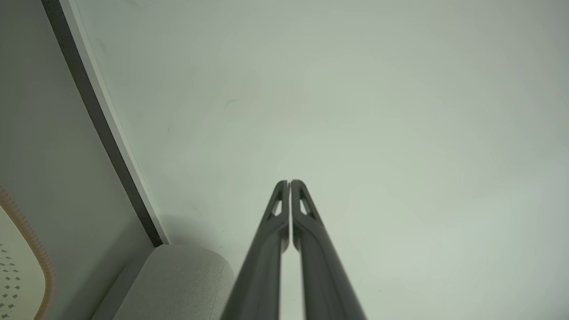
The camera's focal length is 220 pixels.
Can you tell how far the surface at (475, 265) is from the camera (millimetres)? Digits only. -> 866
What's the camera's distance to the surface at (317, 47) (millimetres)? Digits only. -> 468
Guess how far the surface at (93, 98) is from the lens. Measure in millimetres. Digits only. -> 513
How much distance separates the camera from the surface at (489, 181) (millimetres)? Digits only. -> 652
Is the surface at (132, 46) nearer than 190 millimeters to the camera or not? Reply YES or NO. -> NO.
